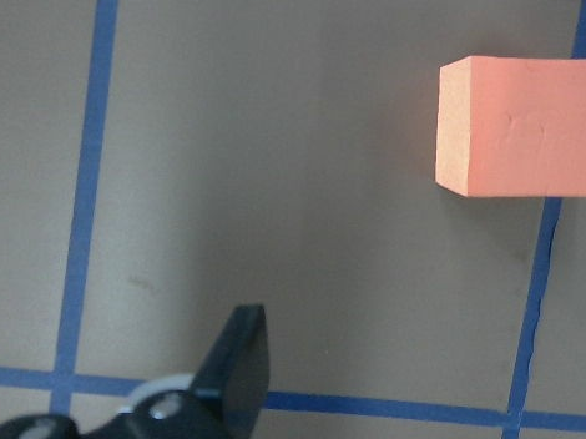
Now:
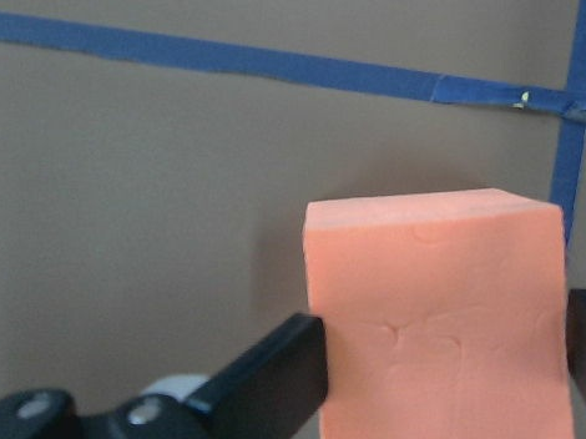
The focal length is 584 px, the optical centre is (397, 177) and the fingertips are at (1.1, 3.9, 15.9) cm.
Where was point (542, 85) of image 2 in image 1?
out of view
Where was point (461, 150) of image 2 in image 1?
[520, 14]
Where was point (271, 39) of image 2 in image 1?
out of view
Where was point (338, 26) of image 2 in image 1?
out of view
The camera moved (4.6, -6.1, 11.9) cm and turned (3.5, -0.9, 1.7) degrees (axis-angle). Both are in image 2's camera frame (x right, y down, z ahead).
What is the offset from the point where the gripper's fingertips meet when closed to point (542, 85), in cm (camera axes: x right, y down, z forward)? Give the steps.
In image 1: out of view, so can't triangulate
Depth by eye ≈ 19.8 cm
Right of the camera = (x − centre x) × depth ÷ focal length = (542 − 397) × 19.8 ÷ 584 = 4.9 cm
Down from the camera = (y − centre y) × depth ÷ focal length = (85 − 177) × 19.8 ÷ 584 = -3.1 cm
Offset = (right, down, depth) − fingertips = (4.9, -3.1, 19.8) − (1.1, 3.9, 15.9) = (3.8, -7.0, 3.9) cm
Between the fingers? no
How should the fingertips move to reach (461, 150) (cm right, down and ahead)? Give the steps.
In image 1: (520, 14)
Lens distortion: small
Corrected for the turn = (520, 14) rotated by (-3.5, 0.9, -1.7) degrees = (523, 48)
Disparity in y = 48 − 150 = -102 px
Pixels from centre = 48 − 177 = -129 px
Depth = (focal length × move down − pixels from centre × move ahead) ÷ disparity = (584 × (-6.1) − (-129) × 11.9) ÷ (-102) = (-3562.4 − (-1535.1)) ÷ (-102) = -2027.3 ÷ (-102) = 19.9 cm
Right of the camera = (x − centre x) × depth ÷ focal length = (461 − 397) × 19.9 ÷ 584 = 2.2 cm
Down from the camera = (y − centre y) × depth ÷ focal length = (150 − 177) × 19.9 ÷ 584 = -0.9 cm
Offset = (right, down, depth) − fingertips = (2.2, -0.9, 19.9) − (1.1, 3.9, 15.9) = (1.1, -4.8, 4.0) cm
Between the fingers? no
